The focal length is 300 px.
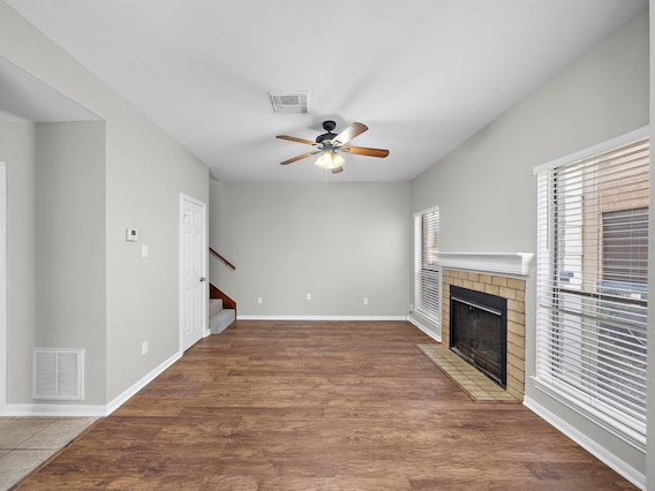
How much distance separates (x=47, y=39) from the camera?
5.92 ft

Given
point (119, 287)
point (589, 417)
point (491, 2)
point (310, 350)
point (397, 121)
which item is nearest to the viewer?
point (491, 2)

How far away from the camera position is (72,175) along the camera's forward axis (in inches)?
91.0

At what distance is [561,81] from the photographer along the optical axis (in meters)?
2.20

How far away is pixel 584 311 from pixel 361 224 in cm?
386

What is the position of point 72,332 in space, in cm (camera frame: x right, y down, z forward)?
(-202, 69, 232)

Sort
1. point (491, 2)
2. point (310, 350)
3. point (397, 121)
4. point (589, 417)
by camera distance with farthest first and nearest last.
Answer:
1. point (310, 350)
2. point (397, 121)
3. point (589, 417)
4. point (491, 2)

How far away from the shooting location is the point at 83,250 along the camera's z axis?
2314 millimetres

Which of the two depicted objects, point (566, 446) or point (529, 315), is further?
point (529, 315)

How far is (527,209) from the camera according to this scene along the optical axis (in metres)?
2.59

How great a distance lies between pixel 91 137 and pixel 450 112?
3075 mm

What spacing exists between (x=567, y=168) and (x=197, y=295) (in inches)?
171

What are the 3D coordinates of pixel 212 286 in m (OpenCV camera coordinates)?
(-2.17, 0.77, 5.60)

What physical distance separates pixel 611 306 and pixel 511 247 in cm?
94

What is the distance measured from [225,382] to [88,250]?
1.71 m

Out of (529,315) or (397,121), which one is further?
(397,121)

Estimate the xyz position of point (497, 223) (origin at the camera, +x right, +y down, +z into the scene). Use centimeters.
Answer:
(167, -22, 302)

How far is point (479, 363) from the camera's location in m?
3.32

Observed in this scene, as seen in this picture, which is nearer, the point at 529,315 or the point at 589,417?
the point at 589,417

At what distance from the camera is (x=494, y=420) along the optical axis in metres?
2.39

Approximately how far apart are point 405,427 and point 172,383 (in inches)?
87.5

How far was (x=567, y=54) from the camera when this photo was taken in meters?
2.01

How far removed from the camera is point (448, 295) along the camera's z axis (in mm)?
4096
